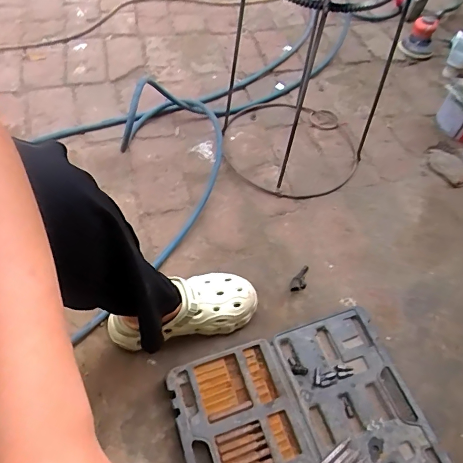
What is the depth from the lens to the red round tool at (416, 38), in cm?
136.6
